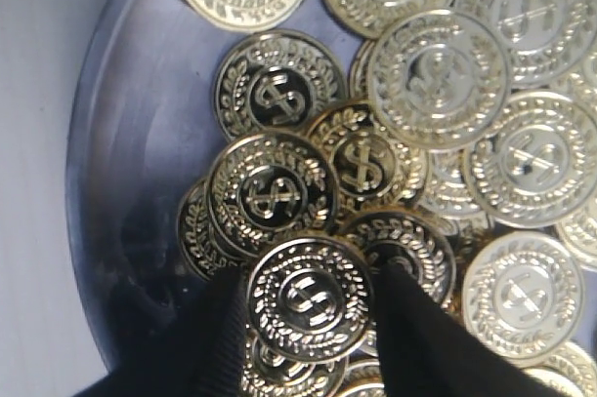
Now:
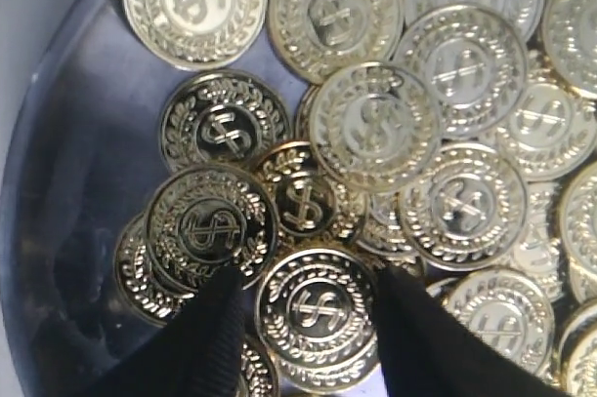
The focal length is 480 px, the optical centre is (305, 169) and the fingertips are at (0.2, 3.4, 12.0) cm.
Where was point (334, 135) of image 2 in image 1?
[394, 90]
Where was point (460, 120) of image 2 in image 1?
[530, 67]
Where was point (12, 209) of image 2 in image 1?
[77, 187]
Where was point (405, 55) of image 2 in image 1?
[467, 0]
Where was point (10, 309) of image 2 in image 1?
[82, 275]
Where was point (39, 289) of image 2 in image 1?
[108, 256]
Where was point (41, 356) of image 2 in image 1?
[114, 320]
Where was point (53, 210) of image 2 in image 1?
[116, 180]
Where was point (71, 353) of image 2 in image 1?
[142, 319]
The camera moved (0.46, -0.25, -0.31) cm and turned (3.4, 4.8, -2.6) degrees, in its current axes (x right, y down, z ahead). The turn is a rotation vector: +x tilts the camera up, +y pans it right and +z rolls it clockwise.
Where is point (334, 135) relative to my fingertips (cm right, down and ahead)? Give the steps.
Match in image 1: (394, 90)
Lens distortion: small
Without the rotation = (394, 90) rotated by (-3.4, -4.8, 2.6) degrees = (355, 123)
Parallax in x = 355 - 334 = 21 px
Pixels from centre = 355 - 305 = 50 px
Depth = (focal length * move right - pixels from centre * move ahead) / parallax = (480 * 0.46 - 50 * (-0.31)) / 21 = (220.8 - (-15.5)) / 21 = 236.3 / 21 = 11.3 cm
Right of the camera = (x - centre x) * depth / focal length = (334 - 305) * 11.3 / 480 = 0.7 cm
Down from the camera = (y - centre y) * depth / focal length = (135 - 169) * 11.3 / 480 = -0.8 cm
Offset = (right, down, depth) - fingertips = (0.7, -0.8, 11.3) - (0.2, 3.4, 12.0) = (0.5, -4.2, -0.7) cm
Between the fingers? no
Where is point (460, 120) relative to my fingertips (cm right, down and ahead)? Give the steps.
Match in image 1: (530, 67)
Lens distortion: small
Without the rotation = (530, 67) rotated by (-3.4, -4.8, 2.6) degrees = (484, 108)
Parallax in x = 484 - 460 = 24 px
Pixels from centre = 484 - 305 = 179 px
Depth = (focal length * move right - pixels from centre * move ahead) / parallax = (480 * 0.46 - 179 * (-0.31)) / 24 = (220.8 - (-55.49)) / 24 = 276.29 / 24 = 11.5 cm
Right of the camera = (x - centre x) * depth / focal length = (460 - 305) * 11.5 / 480 = 3.7 cm
Down from the camera = (y - centre y) * depth / focal length = (120 - 169) * 11.5 / 480 = -1.2 cm
Offset = (right, down, depth) - fingertips = (3.7, -1.2, 11.5) - (0.2, 3.4, 12.0) = (3.5, -4.6, -0.5) cm
Between the fingers? no
